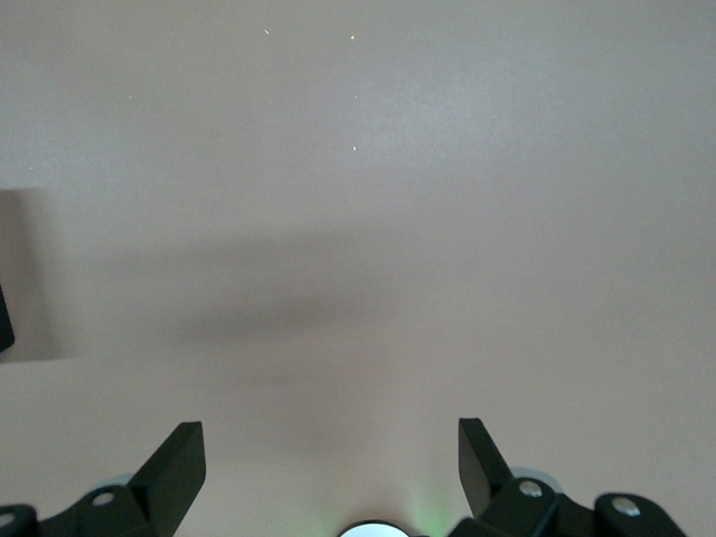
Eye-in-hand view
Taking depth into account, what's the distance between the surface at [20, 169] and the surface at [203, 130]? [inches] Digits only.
10.3
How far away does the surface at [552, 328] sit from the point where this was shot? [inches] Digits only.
24.5
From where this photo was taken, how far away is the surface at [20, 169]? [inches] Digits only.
23.2
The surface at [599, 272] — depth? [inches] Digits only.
23.7
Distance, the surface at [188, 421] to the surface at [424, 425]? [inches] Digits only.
14.4
